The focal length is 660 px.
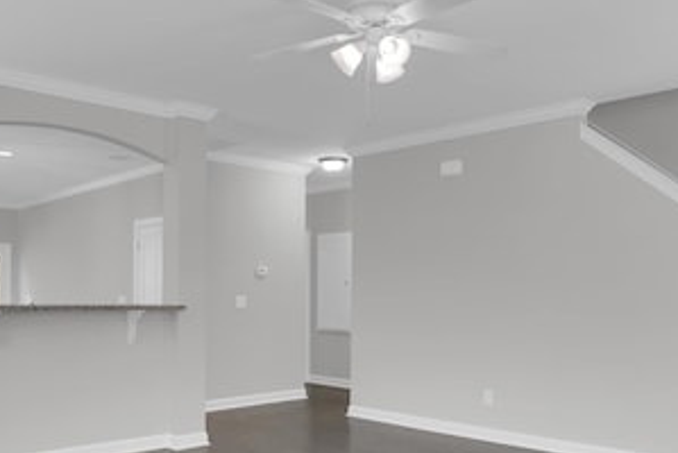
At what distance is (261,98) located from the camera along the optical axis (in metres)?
5.25

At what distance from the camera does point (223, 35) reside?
4.06 meters

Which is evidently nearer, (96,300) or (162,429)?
(162,429)

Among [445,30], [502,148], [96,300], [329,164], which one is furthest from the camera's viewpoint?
[96,300]

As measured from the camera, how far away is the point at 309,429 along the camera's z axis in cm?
602

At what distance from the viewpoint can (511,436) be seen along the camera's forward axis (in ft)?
17.6

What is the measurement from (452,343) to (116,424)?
292 centimetres

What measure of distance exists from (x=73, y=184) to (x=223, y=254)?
295cm

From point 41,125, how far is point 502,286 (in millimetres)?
3788

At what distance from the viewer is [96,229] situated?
8.87m

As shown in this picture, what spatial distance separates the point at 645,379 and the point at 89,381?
419 centimetres

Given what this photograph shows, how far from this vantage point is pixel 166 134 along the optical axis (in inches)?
220

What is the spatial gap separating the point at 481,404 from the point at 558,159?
7.07 ft

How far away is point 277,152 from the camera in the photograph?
7.25 m

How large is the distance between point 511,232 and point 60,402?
382cm

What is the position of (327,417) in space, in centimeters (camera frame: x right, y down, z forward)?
(-11, 196, 656)

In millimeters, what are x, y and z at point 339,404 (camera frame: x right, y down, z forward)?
(3, 2039, 7371)

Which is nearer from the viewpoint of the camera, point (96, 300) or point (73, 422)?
point (73, 422)

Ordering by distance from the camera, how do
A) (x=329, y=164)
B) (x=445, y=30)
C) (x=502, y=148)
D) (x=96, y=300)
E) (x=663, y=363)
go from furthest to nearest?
(x=96, y=300) → (x=329, y=164) → (x=502, y=148) → (x=663, y=363) → (x=445, y=30)

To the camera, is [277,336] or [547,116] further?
[277,336]

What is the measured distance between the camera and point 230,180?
7516 millimetres

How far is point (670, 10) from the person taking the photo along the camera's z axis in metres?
3.61

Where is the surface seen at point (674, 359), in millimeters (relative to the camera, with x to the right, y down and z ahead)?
(2398, 953, 4578)
